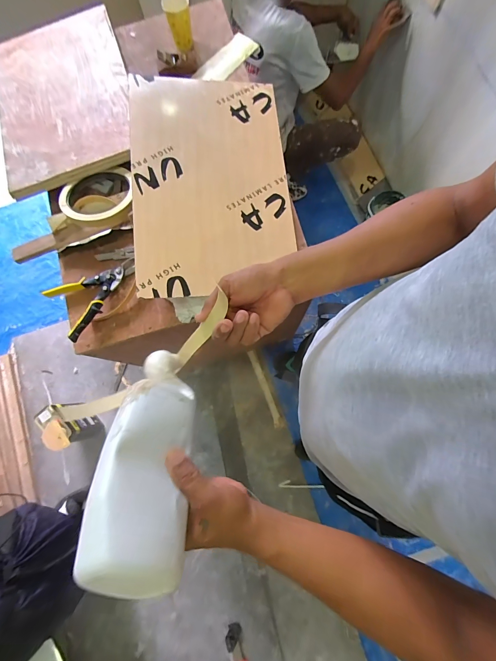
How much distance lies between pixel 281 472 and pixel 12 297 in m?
1.69

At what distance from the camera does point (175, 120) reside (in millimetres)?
706

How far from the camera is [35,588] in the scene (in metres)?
0.85

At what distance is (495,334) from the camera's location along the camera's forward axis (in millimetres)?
176

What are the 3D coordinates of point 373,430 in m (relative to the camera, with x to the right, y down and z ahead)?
(0.118, 0.095, 0.267)

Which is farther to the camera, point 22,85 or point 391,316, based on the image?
point 22,85

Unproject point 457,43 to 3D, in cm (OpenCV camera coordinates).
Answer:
(70.6, -96.1, 100.1)

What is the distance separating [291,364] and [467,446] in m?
1.17

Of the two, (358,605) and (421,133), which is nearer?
(358,605)

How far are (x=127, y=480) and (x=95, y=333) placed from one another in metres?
0.53

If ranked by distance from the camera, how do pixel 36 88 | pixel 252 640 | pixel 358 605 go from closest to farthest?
pixel 358 605
pixel 36 88
pixel 252 640

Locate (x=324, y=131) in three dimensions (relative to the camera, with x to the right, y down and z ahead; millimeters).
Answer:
(336, -873, 1297)

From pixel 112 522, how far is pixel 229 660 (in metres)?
1.59

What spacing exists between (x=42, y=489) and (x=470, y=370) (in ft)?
5.57

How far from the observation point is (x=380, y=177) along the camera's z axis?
1.59 m

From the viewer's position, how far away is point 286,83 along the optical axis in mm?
1198

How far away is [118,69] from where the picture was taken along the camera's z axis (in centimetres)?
81.6

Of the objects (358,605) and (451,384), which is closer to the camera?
(451,384)

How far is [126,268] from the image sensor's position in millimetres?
710

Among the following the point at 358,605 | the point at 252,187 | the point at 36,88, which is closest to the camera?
the point at 358,605

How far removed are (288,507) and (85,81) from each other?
5.436 feet

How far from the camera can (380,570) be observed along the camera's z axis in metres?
0.30

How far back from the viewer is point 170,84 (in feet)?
2.42
